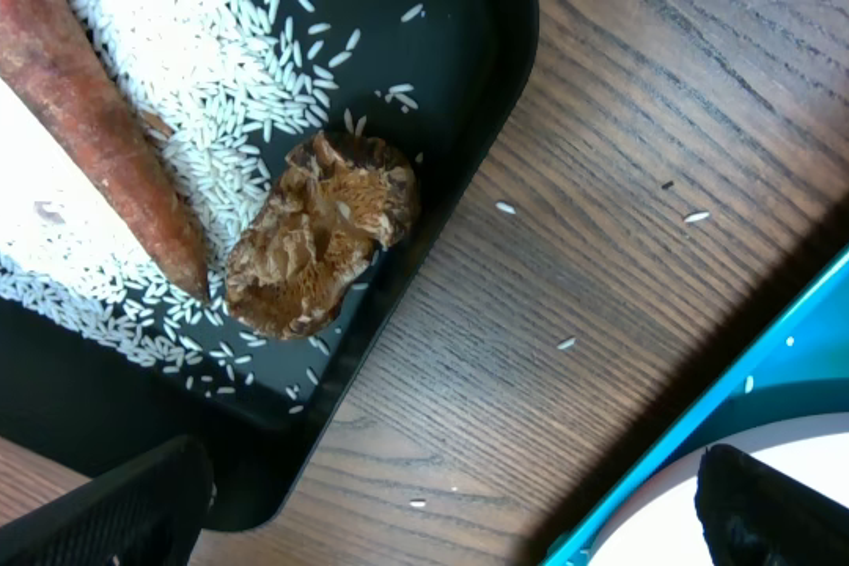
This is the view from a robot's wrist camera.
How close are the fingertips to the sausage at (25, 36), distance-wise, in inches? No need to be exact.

6 inches

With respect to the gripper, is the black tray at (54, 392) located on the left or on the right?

left

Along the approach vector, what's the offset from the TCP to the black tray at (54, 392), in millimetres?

68 millimetres

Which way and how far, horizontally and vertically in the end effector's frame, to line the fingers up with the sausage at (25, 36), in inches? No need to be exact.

left by 4 inches / up by 3 inches

